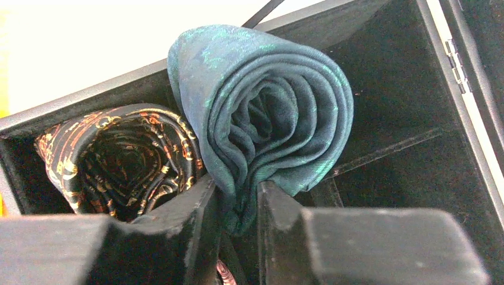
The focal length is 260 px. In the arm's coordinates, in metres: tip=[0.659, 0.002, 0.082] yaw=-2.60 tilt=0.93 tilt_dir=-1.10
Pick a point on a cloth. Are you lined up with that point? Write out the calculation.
Cloth: at (261, 88)
Spot straight below the gripper: (239, 171)
Gap right in the image ~ 0.007 m
Gap up in the image ~ 0.038 m
Image right, in the arm's axes = (cos(yaw), sin(yaw)) = (cos(-2.60), sin(-2.60)) = (-0.857, -0.516)
Image up, in the arm's axes = (-sin(yaw), cos(yaw)) = (0.516, -0.857)
Move = gap right * image right + gap up * image up = 0.007 * (-0.857, -0.516) + 0.038 * (0.516, -0.857) = (0.014, -0.036) m
Target = tip + move = (0.659, 0.002) + (0.014, -0.036) = (0.673, -0.034) m
Distance to move = sqrt(0.014**2 + (-0.036)**2) = 0.039 m
Lined up (within 0.02 m)? 0.039 >= 0.02, so no
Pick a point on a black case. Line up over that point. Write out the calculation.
Black case: at (422, 158)
Spot straight below the gripper: (239, 171)
Gap right in the image ~ 0.129 m
Gap up in the image ~ 0.007 m
Image right, in the arm's axes = (cos(yaw), sin(yaw)) = (cos(-2.60), sin(-2.60)) = (-0.857, -0.516)
Image up, in the arm's axes = (-sin(yaw), cos(yaw)) = (0.516, -0.857)
Move = gap right * image right + gap up * image up = 0.129 * (-0.857, -0.516) + 0.007 * (0.516, -0.857) = (-0.107, -0.073) m
Target = tip + move = (0.659, 0.002) + (-0.107, -0.073) = (0.552, -0.071) m
Distance to move = sqrt((-0.107)**2 + (-0.073)**2) = 0.130 m
Lined up before the move (within 0.02 m)? 0.130 >= 0.02, so no
